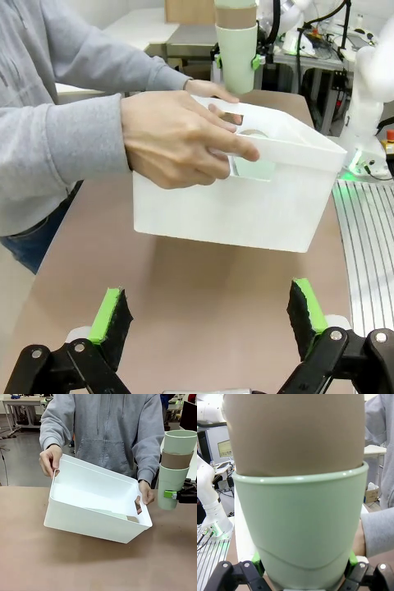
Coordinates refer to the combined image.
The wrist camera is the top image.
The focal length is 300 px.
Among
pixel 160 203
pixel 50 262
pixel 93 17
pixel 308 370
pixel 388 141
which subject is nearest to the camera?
pixel 308 370

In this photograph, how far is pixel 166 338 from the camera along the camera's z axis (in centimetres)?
44.5

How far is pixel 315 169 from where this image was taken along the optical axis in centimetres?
34.4

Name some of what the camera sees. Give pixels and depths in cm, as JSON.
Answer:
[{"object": "basket", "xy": [243, 214], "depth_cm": 38.7}]

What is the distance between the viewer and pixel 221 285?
512mm

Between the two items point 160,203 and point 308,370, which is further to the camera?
point 160,203

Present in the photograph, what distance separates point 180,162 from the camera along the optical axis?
0.263 metres

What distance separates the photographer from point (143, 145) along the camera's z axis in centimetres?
26.4

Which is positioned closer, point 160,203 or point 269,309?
point 160,203

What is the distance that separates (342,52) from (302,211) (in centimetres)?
199.2

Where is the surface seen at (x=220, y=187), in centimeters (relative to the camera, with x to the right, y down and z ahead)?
(2.9, -1.2, 36.5)

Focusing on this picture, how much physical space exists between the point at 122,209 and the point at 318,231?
0.421m

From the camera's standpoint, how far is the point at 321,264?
21.04 inches

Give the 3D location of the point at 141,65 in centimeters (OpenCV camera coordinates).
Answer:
(-11.3, -27.3, 56.7)

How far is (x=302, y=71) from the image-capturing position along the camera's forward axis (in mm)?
1876

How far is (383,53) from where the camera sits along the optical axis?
0.629 meters

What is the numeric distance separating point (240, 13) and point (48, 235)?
0.651 meters

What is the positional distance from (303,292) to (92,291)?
46.9 cm
